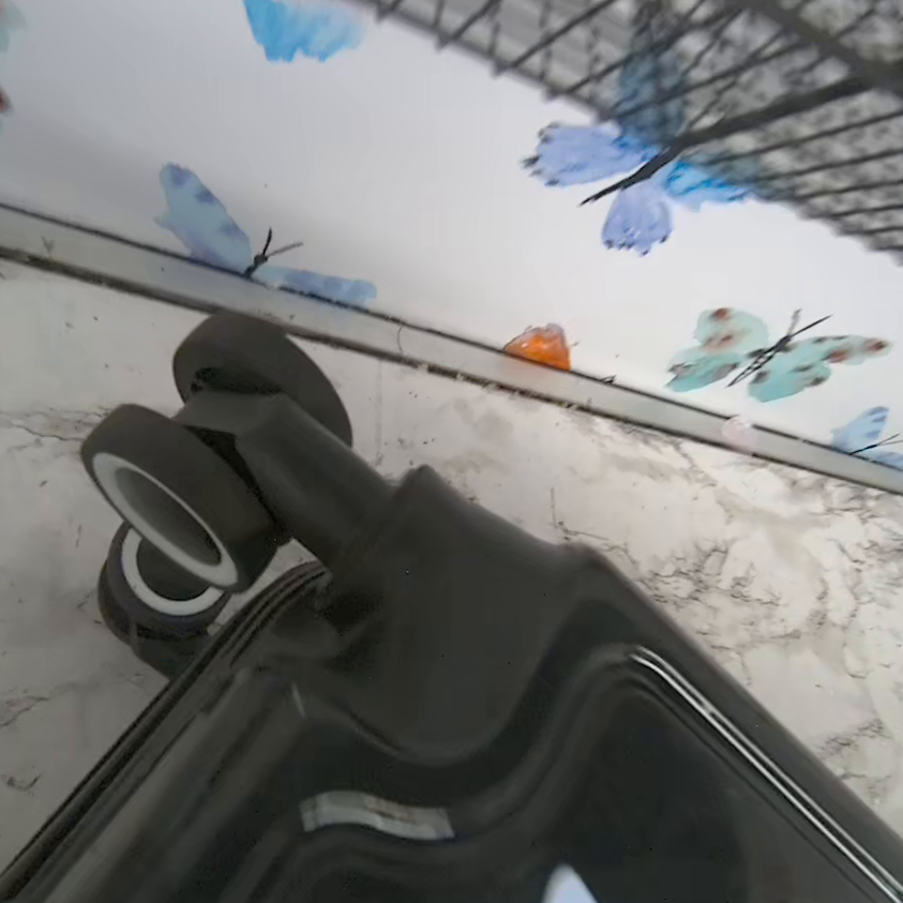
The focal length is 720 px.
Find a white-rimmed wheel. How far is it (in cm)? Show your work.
Position in the image: (165, 479)
Edge pixels: (105, 418), (257, 575)
Apparent size = √((257 − 105)² + (575 − 418)²) = 219 px
True size ≈ 4.9 cm
Distance = focal length × true size ÷ apparent size = 720 × 4.9 ÷ 219 = 16.1 cm
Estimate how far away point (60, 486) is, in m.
0.335
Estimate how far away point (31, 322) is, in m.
0.348
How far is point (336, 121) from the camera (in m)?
0.330
